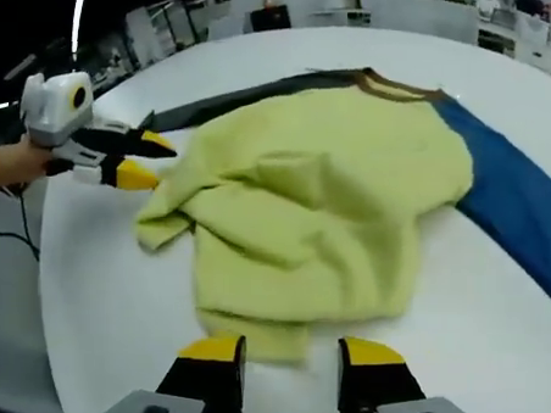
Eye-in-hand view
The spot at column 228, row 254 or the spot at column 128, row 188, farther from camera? The spot at column 128, row 188.
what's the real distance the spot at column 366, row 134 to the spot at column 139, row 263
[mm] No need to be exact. 244 millimetres.
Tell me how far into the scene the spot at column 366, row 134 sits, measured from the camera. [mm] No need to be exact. 244 millimetres.
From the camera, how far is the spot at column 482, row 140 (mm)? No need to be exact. 203 millimetres.
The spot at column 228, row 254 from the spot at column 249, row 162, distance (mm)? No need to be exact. 92 millimetres.
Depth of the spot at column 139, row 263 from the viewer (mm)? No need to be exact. 195 millimetres.
